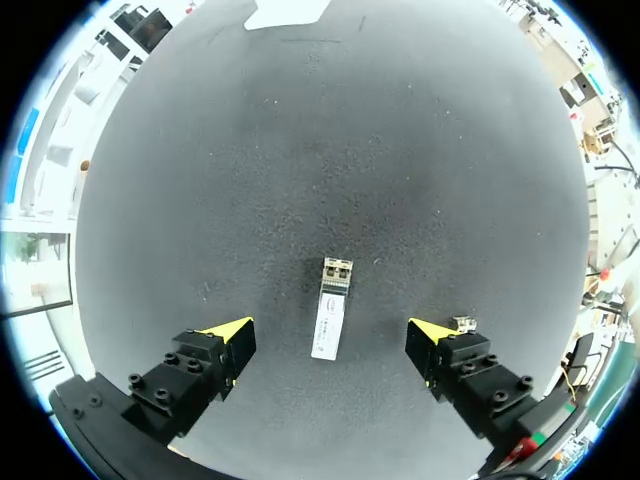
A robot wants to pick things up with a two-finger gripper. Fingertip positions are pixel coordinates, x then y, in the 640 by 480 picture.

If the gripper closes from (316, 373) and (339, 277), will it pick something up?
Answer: No

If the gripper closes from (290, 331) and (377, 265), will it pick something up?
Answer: No

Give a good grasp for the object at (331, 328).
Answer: [[297, 306], [364, 316]]

